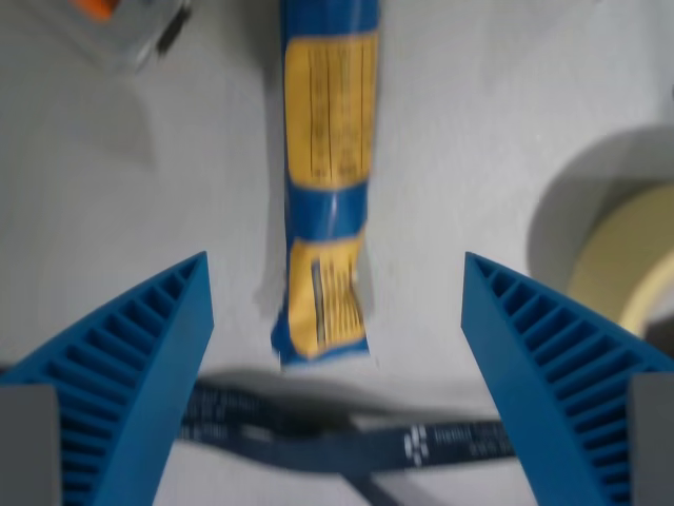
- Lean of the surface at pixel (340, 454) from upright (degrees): 75 deg
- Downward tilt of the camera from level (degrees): 69 deg
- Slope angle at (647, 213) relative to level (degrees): 89 deg
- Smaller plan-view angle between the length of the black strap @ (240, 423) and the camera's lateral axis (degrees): 7 deg
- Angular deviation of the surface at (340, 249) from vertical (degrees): 73 deg
